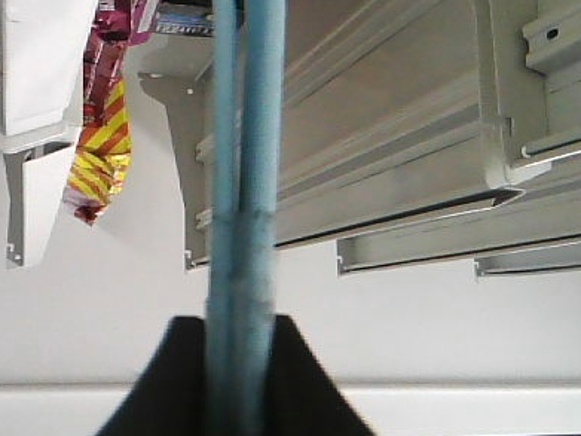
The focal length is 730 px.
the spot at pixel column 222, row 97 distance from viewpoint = 0.11 metres
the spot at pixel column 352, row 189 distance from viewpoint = 0.72 metres
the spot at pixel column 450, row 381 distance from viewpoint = 1.61 metres
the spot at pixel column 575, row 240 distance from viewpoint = 0.86 metres
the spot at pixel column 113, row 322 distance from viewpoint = 1.37 metres
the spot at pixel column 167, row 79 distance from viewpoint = 1.28 metres
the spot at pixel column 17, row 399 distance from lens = 1.30 metres
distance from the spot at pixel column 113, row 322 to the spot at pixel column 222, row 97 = 1.31 metres
